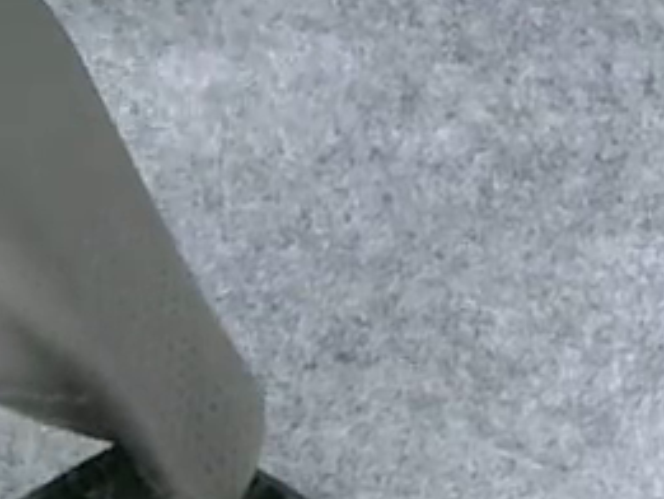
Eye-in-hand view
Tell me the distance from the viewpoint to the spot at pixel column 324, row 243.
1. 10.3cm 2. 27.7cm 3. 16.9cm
2. 27.7cm
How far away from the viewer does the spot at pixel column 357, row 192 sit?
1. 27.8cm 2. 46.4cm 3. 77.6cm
1. 27.8cm
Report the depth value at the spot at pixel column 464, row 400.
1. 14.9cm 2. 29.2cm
2. 29.2cm
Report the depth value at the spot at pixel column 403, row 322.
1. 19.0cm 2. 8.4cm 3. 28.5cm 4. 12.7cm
3. 28.5cm
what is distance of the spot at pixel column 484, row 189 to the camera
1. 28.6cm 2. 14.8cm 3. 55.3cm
1. 28.6cm
